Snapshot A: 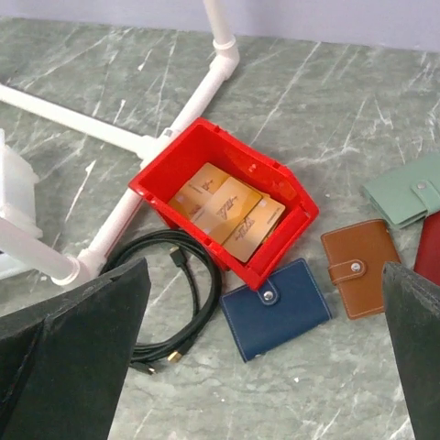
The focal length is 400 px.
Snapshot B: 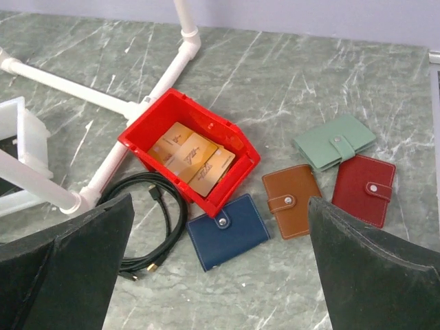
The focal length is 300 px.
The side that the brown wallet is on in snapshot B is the right.
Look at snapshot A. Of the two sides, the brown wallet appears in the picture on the right.
